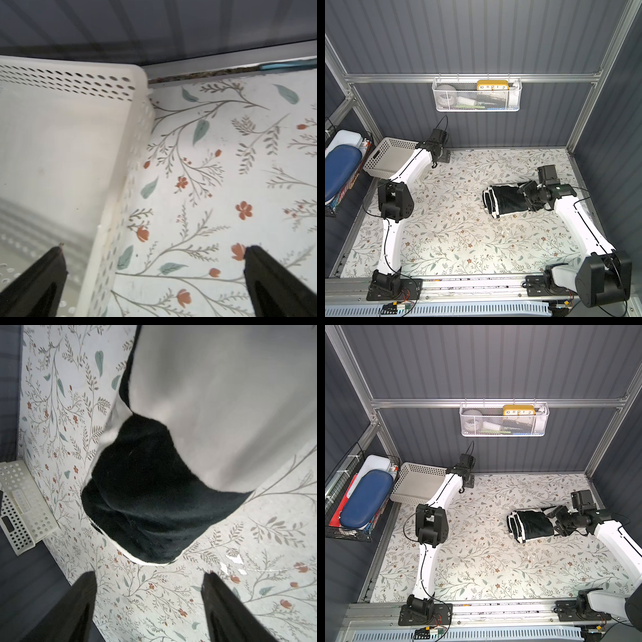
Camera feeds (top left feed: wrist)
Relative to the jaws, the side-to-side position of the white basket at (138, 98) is 0.013 metres to the left.
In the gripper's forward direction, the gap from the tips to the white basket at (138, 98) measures 0.105 metres.
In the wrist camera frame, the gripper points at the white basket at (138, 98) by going up.
